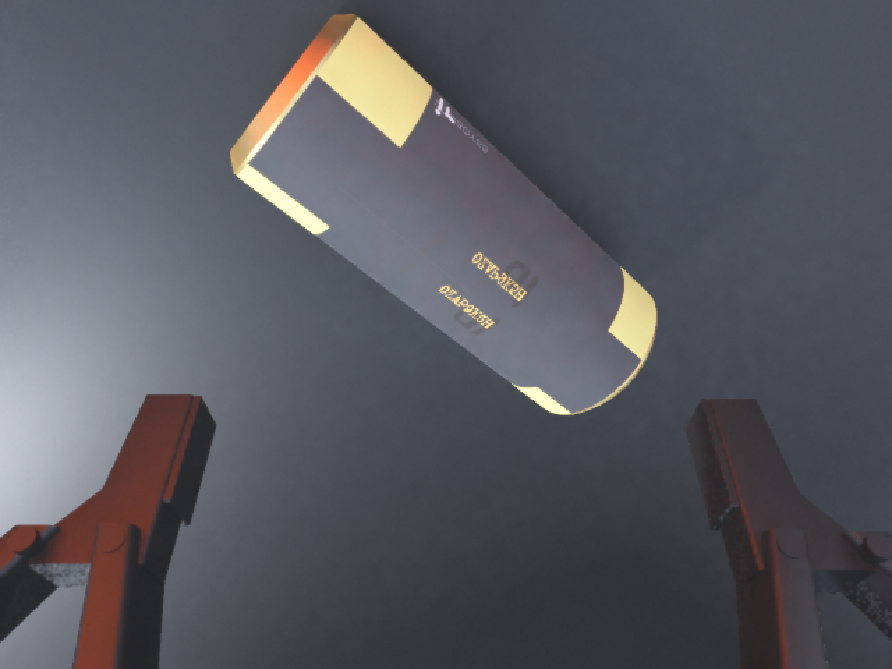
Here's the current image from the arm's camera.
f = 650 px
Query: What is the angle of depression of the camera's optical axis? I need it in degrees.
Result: 59
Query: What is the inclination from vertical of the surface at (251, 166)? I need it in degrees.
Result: 52
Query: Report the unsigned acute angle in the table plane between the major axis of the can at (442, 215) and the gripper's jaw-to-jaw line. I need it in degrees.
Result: 43
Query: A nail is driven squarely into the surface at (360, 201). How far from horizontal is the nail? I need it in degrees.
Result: 83
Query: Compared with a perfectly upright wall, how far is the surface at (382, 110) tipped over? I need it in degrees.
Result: 52
